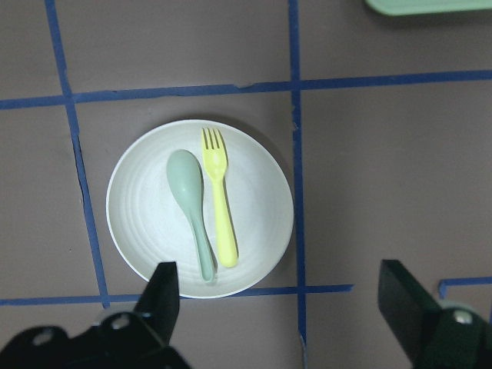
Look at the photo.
[request] Please find the distance between the plate at (149, 227) and the gripper's fingertips. A rough figure will do.
[reply] The straight-line distance between the gripper tips and the plate at (149, 227) is 29 cm.
[request] Sideways, where's the spoon at (183, 171) compared to the fingertips? A rough figure will do.
[reply] The arm's lateral step to align the jaws with the spoon at (183, 171) is 9 cm left.
[request] Forward gap along the gripper's pointing direction between gripper tips and the fork at (214, 153)? A rough figure will do.
[reply] Counting only the direction the gripper points, the fork at (214, 153) is ahead of the jaw tips by 24 cm.
[request] What left/right and up/down correction puts the fork at (214, 153) dead ahead of the jaws? A rough figure will do.
[reply] In the plane normal to the approach direction, the tool must move to align with the fork at (214, 153) by 6 cm left and 2 cm up.
